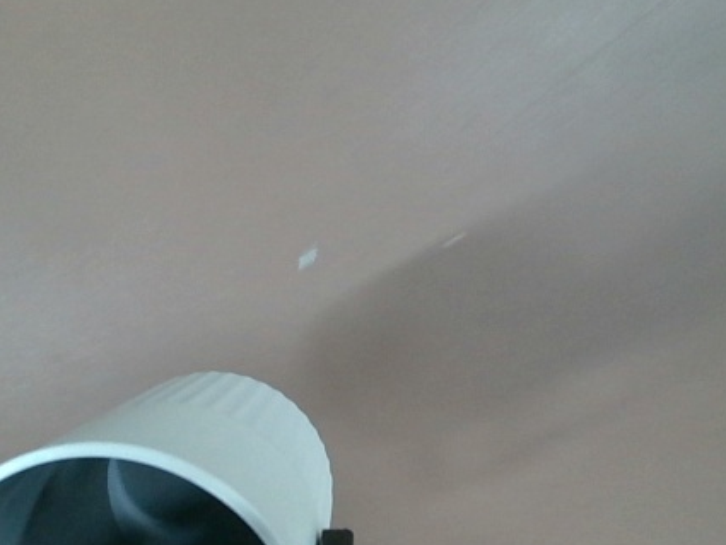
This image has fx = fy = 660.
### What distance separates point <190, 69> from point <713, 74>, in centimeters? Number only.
22.8

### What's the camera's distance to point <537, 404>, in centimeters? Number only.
30.9

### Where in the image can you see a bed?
no bed in view

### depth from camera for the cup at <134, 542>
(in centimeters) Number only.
20.3

